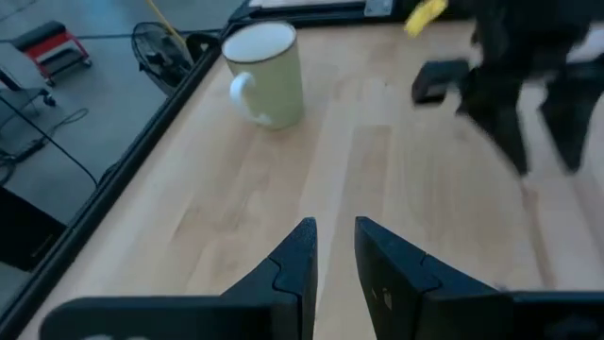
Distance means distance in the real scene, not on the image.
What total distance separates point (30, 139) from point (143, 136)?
91.22 inches

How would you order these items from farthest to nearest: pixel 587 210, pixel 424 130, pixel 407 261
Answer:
1. pixel 424 130
2. pixel 587 210
3. pixel 407 261

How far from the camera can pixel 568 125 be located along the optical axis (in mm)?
246

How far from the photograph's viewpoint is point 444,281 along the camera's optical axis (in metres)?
0.061

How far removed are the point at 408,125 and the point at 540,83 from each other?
15.8cm

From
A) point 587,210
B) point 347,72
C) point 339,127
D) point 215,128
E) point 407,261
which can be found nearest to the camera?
point 407,261

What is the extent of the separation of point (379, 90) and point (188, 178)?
0.307m

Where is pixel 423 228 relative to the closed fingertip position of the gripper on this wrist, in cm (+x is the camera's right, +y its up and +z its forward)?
(11.1, -3.7, 20.2)

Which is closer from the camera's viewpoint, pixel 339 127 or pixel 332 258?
pixel 332 258

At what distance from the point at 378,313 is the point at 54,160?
2.425m

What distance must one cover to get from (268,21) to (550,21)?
0.536 meters

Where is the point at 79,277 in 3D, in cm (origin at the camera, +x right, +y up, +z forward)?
(-25.5, -11.8, 34.4)

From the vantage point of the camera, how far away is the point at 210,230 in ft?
1.160

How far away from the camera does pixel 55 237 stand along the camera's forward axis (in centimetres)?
146.6

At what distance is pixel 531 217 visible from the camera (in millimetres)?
299

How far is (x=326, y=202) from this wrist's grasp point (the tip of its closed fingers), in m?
0.243

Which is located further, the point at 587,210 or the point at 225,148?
the point at 225,148

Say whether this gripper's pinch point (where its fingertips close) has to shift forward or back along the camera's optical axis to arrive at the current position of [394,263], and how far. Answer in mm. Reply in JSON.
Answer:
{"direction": "back", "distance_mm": 39}

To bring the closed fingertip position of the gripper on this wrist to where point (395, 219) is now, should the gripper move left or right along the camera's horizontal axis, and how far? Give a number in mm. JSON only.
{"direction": "right", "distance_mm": 86}

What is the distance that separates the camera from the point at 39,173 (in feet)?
6.036

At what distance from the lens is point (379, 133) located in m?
0.407

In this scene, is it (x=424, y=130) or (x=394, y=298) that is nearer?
(x=394, y=298)

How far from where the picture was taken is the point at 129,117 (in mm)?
2063

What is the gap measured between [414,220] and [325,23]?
1.521ft

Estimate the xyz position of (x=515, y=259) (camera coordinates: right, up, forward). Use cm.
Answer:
(19.3, -7.9, 27.7)

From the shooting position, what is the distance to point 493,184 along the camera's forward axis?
32.9 centimetres

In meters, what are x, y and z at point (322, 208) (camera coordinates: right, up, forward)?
(0.020, -0.040, 0.348)
